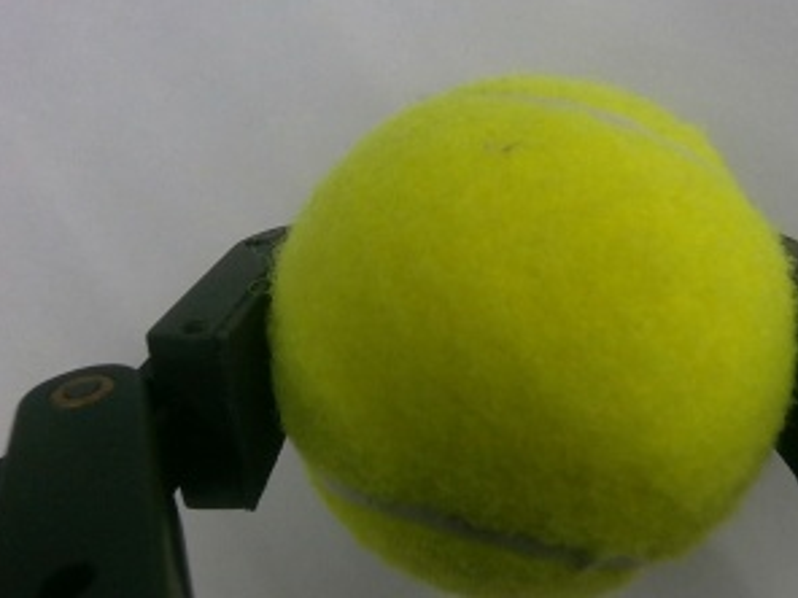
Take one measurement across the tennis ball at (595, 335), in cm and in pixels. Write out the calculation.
Actual span ≈ 6.6 cm
Endpoints: (273, 335), (793, 335)
Span in the image = 793 − 273 = 520 px
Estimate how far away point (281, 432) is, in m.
0.088
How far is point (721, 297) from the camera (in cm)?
6.7
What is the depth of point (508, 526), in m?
0.066
